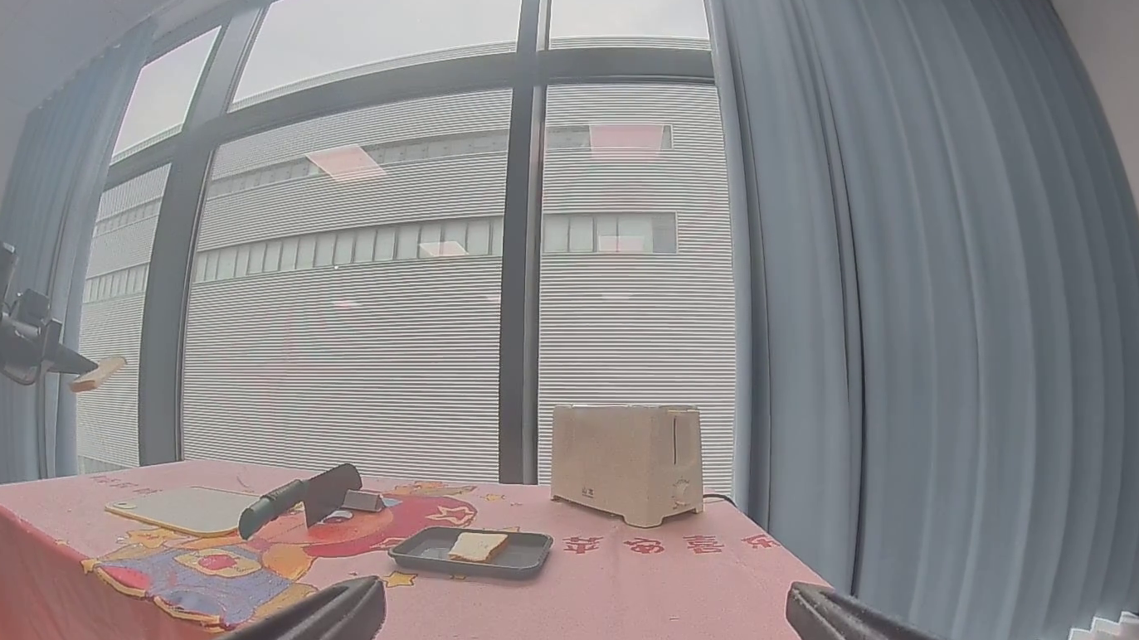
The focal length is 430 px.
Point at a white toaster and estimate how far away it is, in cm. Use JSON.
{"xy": [626, 462], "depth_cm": 58.0}
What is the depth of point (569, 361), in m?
1.176
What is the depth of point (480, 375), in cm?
121.5
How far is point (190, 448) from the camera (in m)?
1.322
